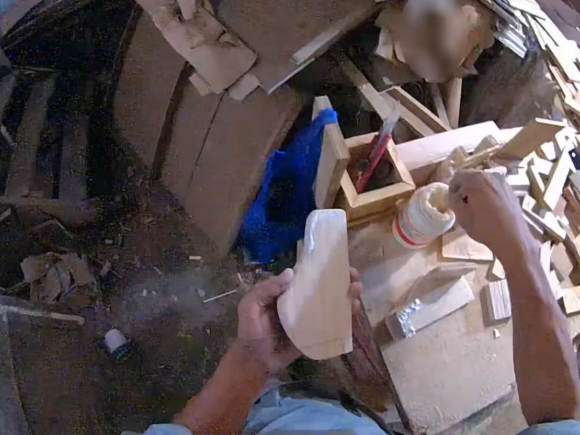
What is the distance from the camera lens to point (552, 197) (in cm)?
51.8

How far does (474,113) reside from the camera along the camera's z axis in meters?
1.125

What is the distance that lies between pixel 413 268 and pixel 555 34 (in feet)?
3.778

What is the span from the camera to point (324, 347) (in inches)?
13.15

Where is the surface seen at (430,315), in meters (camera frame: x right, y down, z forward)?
(0.236, 0.171, 0.497)

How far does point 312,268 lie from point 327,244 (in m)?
0.030

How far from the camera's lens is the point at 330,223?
340mm

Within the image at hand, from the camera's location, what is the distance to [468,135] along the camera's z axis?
0.529m

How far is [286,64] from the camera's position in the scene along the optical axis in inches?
30.99

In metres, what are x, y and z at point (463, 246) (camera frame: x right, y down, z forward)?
(0.314, 0.055, 0.526)

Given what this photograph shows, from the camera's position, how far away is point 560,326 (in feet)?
0.791

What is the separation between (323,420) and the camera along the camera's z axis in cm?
39.5

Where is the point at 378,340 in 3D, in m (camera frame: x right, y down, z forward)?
(0.138, 0.204, 0.489)

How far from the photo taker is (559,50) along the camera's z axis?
73.9 cm
